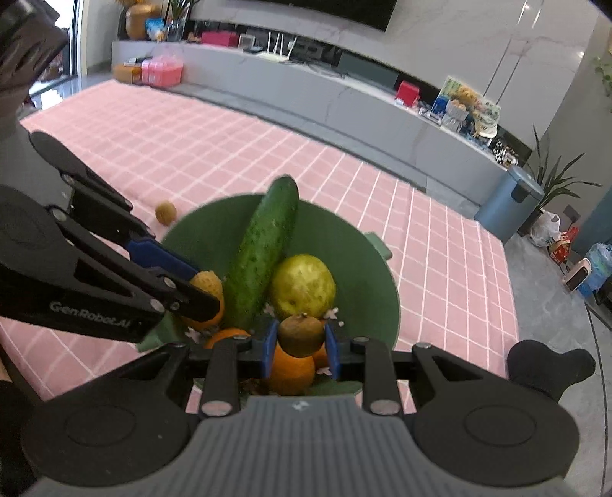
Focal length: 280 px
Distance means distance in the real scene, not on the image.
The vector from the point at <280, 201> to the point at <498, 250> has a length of 18.6 inches.
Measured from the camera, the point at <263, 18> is 57.5 inches away.
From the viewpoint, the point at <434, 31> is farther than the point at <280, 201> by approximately 36.0 inches.
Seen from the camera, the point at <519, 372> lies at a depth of 10.3 inches.
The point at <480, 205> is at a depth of 59.3 inches.
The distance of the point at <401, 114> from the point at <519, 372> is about 58.9 inches.
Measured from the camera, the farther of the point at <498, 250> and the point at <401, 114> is the point at <401, 114>.
